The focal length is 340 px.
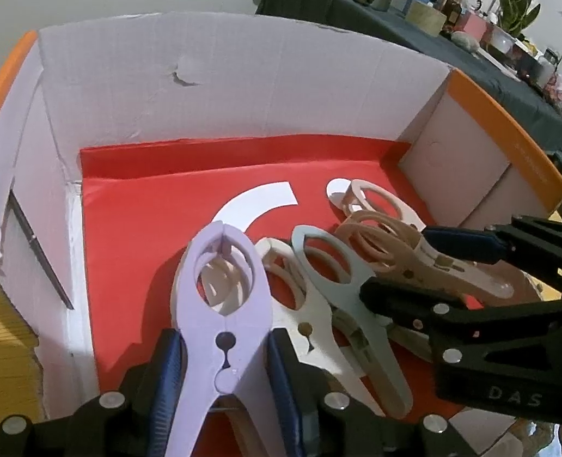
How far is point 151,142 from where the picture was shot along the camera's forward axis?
7.27 inches

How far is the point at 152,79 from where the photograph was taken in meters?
0.155

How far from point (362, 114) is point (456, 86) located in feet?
0.326

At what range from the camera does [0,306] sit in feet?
0.423

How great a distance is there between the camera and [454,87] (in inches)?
9.51

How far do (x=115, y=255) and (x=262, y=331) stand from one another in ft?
0.324

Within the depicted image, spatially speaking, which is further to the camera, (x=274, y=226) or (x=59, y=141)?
(x=274, y=226)

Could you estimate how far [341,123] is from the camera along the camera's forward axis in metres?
0.233

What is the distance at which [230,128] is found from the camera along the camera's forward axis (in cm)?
20.1

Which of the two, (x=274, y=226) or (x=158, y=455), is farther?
(x=274, y=226)

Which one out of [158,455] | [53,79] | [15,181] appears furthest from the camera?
[53,79]

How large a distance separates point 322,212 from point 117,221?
0.426 feet

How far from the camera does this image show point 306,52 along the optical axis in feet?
0.589

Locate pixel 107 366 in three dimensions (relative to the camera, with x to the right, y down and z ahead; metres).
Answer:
(-0.079, 0.065, 0.132)

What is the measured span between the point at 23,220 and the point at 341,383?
14.3cm

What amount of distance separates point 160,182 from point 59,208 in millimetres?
67

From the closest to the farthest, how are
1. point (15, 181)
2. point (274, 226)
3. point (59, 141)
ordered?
1. point (15, 181)
2. point (59, 141)
3. point (274, 226)

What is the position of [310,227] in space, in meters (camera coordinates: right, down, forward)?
(0.016, 0.000, 0.187)

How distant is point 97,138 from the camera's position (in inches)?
6.53

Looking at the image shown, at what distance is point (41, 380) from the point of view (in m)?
0.085

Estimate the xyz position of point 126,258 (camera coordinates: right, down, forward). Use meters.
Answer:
(-0.082, 0.016, 0.165)

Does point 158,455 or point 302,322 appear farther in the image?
point 302,322

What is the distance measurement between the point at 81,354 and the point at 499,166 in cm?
30.1
